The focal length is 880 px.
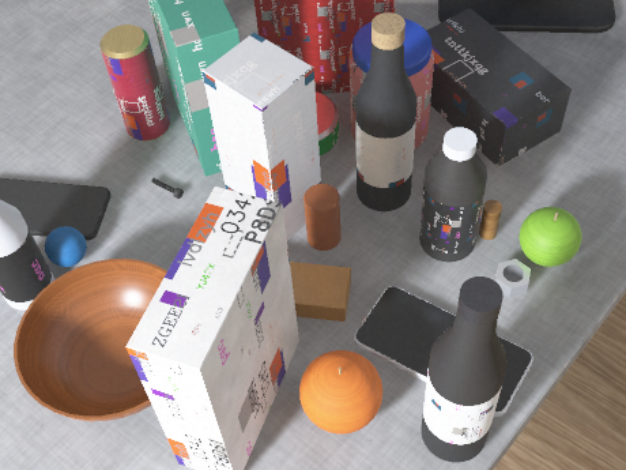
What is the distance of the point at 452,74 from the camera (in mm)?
980

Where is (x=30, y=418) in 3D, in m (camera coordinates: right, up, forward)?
(-0.268, -0.175, 0.826)

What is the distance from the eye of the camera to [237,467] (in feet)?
2.502

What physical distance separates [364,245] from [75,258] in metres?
0.301

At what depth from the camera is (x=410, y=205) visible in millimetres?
958

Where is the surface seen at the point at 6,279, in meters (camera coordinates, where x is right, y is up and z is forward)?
(-0.300, -0.044, 0.855)

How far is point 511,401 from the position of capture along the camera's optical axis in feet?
2.644

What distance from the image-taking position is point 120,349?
86.2 centimetres

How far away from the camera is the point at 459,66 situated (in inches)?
38.86

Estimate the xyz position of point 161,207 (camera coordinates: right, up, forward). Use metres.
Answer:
(-0.168, 0.030, 0.973)

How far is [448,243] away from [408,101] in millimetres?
149

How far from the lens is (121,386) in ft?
2.748

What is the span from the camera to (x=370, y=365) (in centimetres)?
77.9

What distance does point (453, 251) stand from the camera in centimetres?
89.5
